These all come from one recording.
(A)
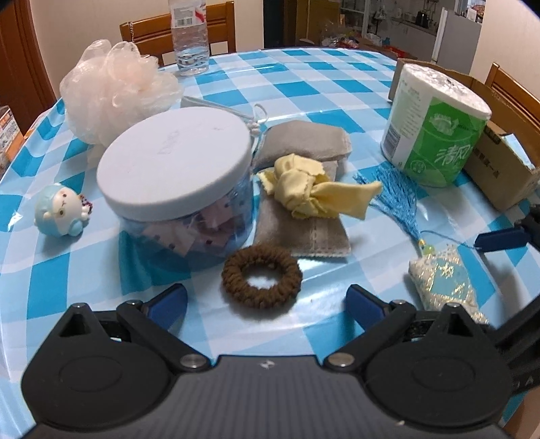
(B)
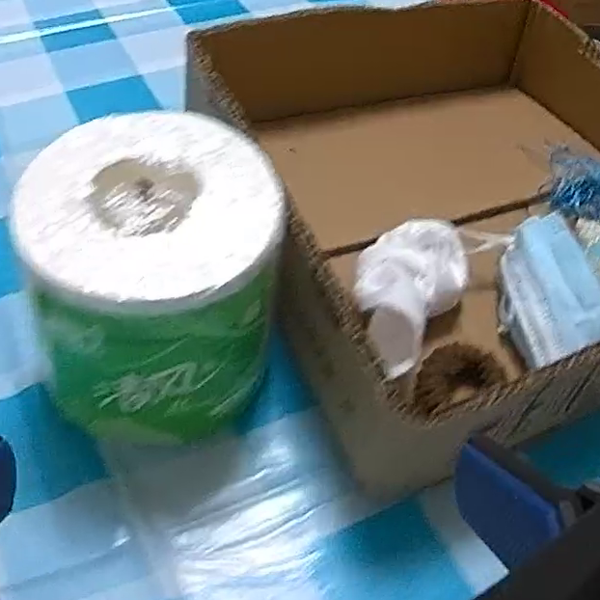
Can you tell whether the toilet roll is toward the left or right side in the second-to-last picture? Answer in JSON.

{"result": "right"}

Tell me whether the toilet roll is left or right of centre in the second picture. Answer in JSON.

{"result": "left"}

